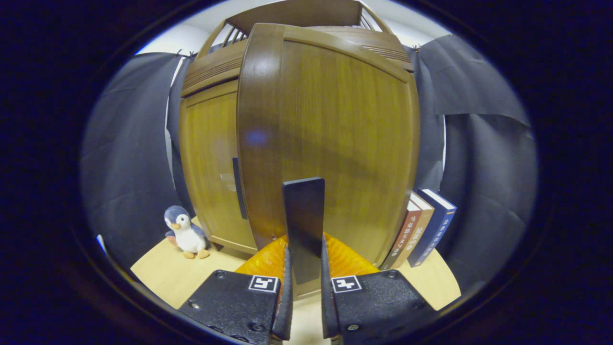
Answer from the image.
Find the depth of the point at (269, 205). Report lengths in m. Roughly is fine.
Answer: 0.14 meters, roughly.
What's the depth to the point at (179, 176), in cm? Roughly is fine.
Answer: Roughly 65 centimeters.
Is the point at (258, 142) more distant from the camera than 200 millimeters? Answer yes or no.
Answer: no
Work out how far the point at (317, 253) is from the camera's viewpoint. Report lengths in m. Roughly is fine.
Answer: Around 0.12 meters.
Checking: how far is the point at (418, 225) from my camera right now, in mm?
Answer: Close to 289 millimeters.
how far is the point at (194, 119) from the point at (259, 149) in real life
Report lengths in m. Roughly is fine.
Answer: They're about 0.31 meters apart.
